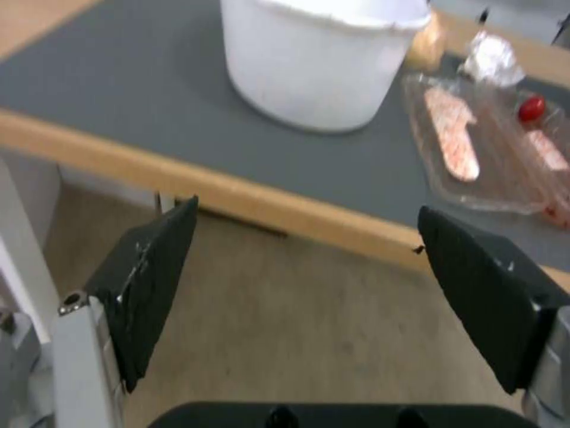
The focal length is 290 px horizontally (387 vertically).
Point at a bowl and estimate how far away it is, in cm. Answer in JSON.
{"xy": [320, 65], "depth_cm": 24.6}
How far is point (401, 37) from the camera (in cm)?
24.9
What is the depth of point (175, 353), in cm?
86.3
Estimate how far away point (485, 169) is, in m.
0.311
